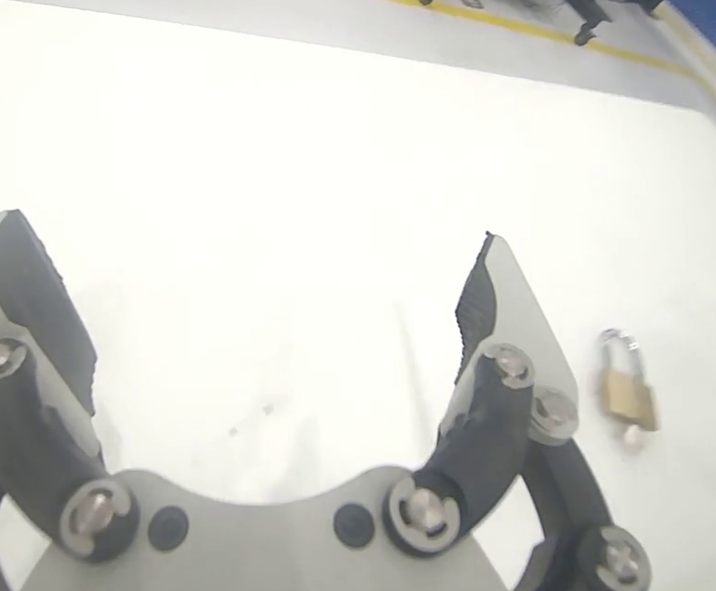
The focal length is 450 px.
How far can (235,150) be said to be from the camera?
12.99 inches

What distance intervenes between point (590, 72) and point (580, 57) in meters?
0.123

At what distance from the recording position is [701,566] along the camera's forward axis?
35.6 centimetres

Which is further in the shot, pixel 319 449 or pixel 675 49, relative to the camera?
pixel 675 49

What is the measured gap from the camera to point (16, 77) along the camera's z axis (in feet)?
0.885

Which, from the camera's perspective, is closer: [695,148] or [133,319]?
[133,319]

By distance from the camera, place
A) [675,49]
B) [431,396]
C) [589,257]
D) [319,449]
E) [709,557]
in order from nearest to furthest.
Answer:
[319,449] < [431,396] < [709,557] < [589,257] < [675,49]

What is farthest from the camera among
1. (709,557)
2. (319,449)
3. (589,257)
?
(589,257)

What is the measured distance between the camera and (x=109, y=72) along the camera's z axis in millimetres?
306

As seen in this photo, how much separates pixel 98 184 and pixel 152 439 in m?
0.169

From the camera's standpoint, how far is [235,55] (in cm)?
37.0

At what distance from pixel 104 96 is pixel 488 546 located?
0.400m

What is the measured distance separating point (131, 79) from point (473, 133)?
13.26 inches

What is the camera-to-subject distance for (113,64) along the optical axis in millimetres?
311

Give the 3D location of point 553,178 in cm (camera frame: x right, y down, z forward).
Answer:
(20.3, -12.1, 48.5)

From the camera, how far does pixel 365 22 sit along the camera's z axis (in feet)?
5.697

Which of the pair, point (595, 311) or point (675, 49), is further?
point (675, 49)

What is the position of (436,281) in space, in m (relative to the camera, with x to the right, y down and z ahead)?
(0.059, -0.012, 0.360)

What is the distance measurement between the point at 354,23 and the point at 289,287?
178.0 centimetres

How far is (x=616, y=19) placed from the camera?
2.763 meters

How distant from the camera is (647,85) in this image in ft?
8.099

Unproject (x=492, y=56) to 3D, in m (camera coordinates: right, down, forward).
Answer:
(0.621, -1.077, 1.983)

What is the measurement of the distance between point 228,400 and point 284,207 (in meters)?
0.145
